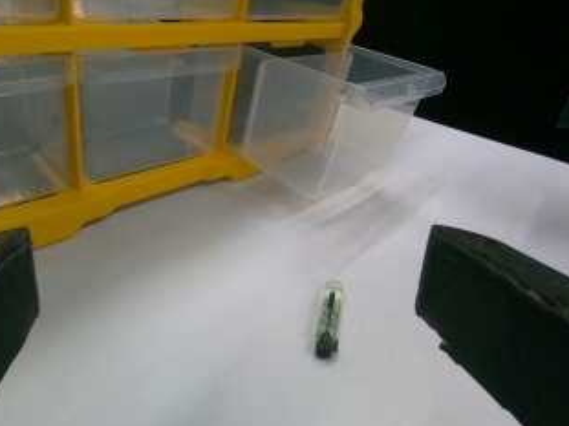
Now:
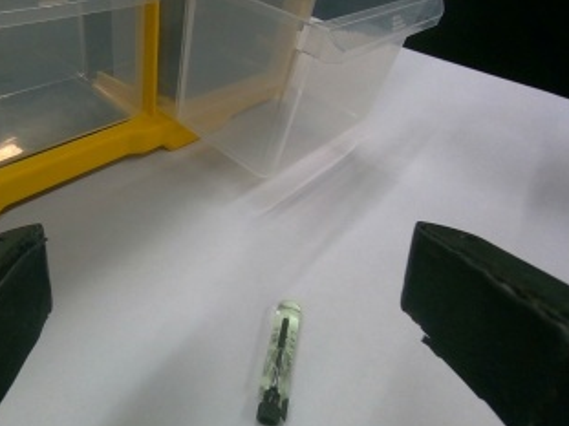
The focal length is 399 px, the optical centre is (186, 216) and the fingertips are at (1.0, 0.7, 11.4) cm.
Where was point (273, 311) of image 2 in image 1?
[322, 290]
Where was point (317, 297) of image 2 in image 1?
[355, 285]
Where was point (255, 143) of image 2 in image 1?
[305, 171]
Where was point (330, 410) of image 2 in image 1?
[370, 353]
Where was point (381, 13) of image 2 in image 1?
[398, 81]
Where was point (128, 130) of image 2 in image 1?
[204, 161]
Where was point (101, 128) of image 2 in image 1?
[185, 158]
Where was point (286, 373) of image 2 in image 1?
[335, 325]
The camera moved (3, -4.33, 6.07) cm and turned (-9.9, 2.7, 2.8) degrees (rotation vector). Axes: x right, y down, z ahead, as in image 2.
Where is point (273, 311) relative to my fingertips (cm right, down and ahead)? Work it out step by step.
Match in image 1: (322, 290)
Lens distortion: small
With the camera's turn undone = (322, 290) rotated by (9.9, -2.7, -2.8) degrees = (301, 214)
Disparity in y = 214 − 311 = -97 px
Pixels from centre = 214 − 216 = -2 px
Depth = (focal length × move down − pixels from centre × move ahead) / disparity = (399 × (-4.33) − (-2) × 6.07) / (-97) = (-1727.67 − (-12.14)) / (-97) = -1715.53 / (-97) = 17.7 cm
Right of the camera = (x − centre x) × depth / focal length = (273 − 186) × 17.7 / 399 = 3.9 cm
Down from the camera = (y − centre y) × depth / focal length = (311 − 216) × 17.7 / 399 = 4.2 cm
From the fingertips = (right, down, depth) − fingertips = (3.9, 4.2, 17.7) − (1.0, 0.7, 11.4) = (2.9, 3.5, 6.3) cm
Between the fingers? no
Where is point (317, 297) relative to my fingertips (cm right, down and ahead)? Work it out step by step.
Match in image 1: (355, 285)
Lens distortion: small
With the camera's turn undone = (355, 285) rotated by (9.9, -2.7, -2.8) degrees = (333, 207)
Disparity in y = 207 − 297 = -90 px
Pixels from centre = 207 − 216 = -9 px
Depth = (focal length × move down − pixels from centre × move ahead) / disparity = (399 × (-4.33) − (-9) × 6.07) / (-90) = (-1727.67 − (-54.63)) / (-90) = -1673.04 / (-90) = 18.6 cm
Right of the camera = (x − centre x) × depth / focal length = (317 − 186) × 18.6 / 399 = 6.1 cm
Down from the camera = (y − centre y) × depth / focal length = (297 − 216) × 18.6 / 399 = 3.8 cm
From the fingertips = (right, down, depth) − fingertips = (6.1, 3.8, 18.6) − (1.0, 0.7, 11.4) = (5.1, 3.1, 7.2) cm
Between the fingers? no
